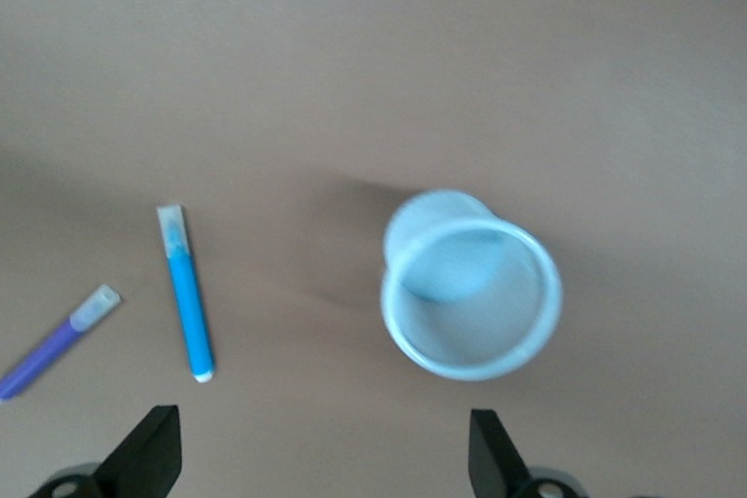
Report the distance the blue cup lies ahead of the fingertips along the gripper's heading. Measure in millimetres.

~187 mm

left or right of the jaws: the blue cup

right

